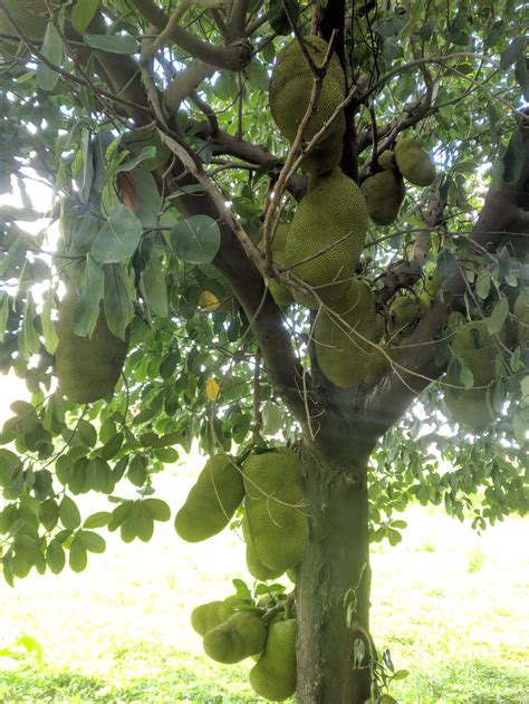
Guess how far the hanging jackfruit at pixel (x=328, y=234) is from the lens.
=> 285 cm
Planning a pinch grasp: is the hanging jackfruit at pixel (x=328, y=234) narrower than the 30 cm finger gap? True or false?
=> true
